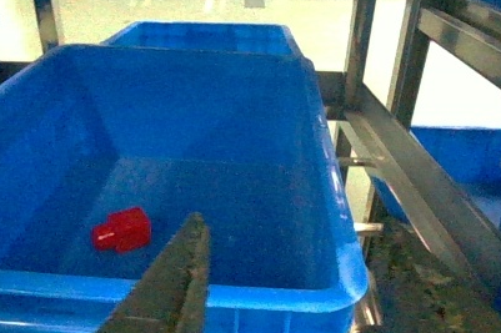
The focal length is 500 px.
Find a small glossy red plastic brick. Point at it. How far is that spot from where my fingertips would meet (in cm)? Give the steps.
Where the fingertips would meet: pixel (284, 235), depth ≈ 10.1 cm
Small glossy red plastic brick: pixel (125, 232), depth ≈ 51.8 cm
Forward = object depth - fingertip depth = 51.8 - 10.1 = 41.7 cm
Right of the fingertips ≈ -12.7 cm
Down from the fingertips ≈ 9.1 cm
Straight-line distance = √(forward² + right² + down²) = √(41.7² + (-12.7)² + 9.1²) = 44.5 cm
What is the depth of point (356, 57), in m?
1.04
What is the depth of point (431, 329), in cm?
7.2
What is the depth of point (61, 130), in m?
0.63
